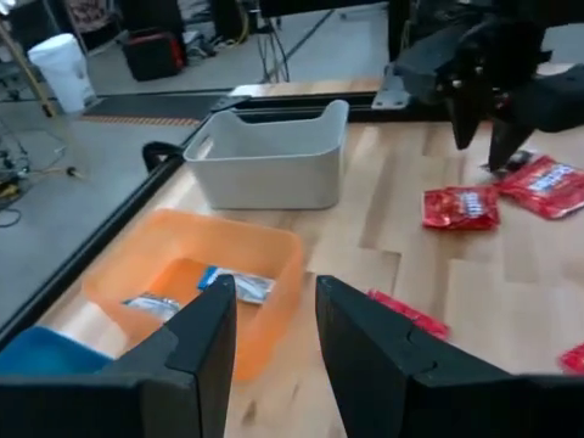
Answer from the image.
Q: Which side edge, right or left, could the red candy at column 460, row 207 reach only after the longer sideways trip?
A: left
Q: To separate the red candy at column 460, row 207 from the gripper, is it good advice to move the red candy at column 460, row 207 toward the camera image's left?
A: no
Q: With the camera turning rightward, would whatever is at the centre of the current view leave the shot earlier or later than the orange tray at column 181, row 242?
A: later
